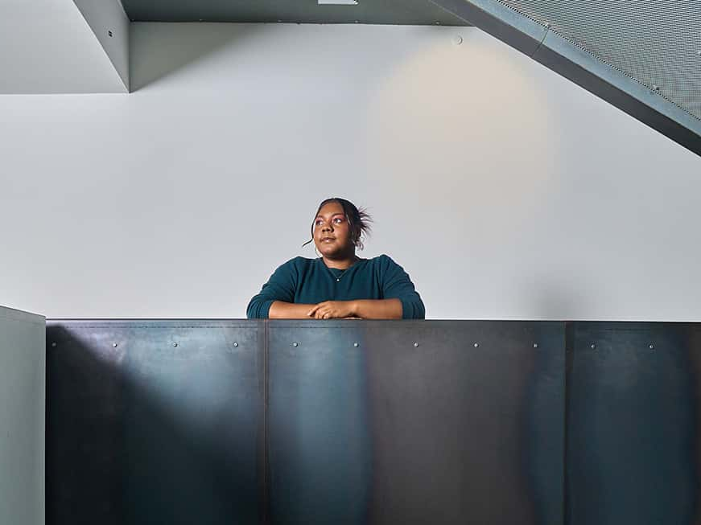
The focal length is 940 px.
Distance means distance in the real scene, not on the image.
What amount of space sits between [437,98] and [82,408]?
281cm

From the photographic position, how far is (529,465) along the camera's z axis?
7.42 feet

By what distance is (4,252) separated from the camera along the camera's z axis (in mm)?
4429

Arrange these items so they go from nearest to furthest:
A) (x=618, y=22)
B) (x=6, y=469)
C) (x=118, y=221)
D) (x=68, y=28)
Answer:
(x=618, y=22) < (x=6, y=469) < (x=68, y=28) < (x=118, y=221)

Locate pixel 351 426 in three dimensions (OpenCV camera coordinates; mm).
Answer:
(2, 396, 2264)

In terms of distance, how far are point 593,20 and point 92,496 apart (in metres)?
1.57

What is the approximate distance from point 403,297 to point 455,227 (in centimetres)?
179

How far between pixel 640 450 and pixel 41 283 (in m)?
3.06

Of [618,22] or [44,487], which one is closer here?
[618,22]

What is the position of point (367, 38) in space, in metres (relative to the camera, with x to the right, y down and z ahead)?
(0.08, -1.10, 4.60)

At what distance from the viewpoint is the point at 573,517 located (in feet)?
7.45

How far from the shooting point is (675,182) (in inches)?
182

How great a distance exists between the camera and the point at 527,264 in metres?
4.52

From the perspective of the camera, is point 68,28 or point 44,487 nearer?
point 44,487

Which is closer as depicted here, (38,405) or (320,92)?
(38,405)

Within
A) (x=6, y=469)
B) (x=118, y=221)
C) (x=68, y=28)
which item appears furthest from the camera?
(x=118, y=221)

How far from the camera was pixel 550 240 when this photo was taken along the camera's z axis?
14.9ft

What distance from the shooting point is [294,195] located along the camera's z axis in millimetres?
4499

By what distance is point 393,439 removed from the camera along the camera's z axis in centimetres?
226

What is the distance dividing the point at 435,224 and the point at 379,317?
6.41 ft

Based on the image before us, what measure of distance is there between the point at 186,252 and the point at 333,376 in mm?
2330

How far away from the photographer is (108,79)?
4341 millimetres

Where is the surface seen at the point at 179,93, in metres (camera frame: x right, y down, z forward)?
(-0.83, -0.82, 4.55)
